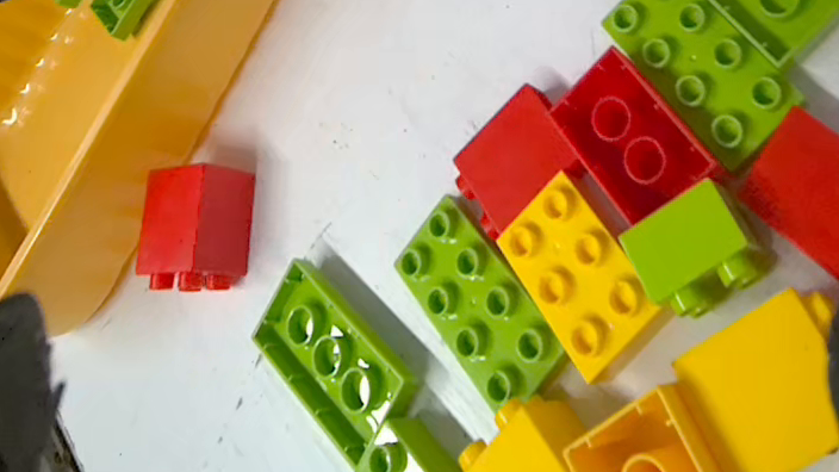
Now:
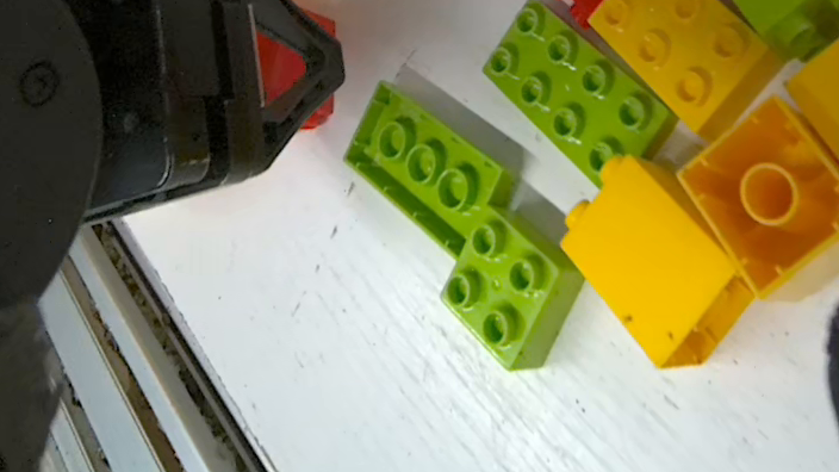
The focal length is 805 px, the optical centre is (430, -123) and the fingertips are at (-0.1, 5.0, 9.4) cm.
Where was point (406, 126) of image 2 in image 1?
[317, 312]
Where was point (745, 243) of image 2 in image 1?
out of view
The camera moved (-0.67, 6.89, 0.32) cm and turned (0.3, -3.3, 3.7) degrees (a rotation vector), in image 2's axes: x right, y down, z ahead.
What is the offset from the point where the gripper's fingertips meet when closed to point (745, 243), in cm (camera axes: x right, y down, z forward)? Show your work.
In image 1: out of view, so can't triangulate
Depth ≈ 19.0 cm
Right of the camera ≈ 7.4 cm
Down from the camera ≈ 8.1 cm
From the fingertips = (right, down, depth) - fingertips = (7.4, 8.1, 19.0) - (-0.1, 5.0, 9.4) = (7.5, 3.1, 9.6) cm
Would the fingertips close on that exact spot? no
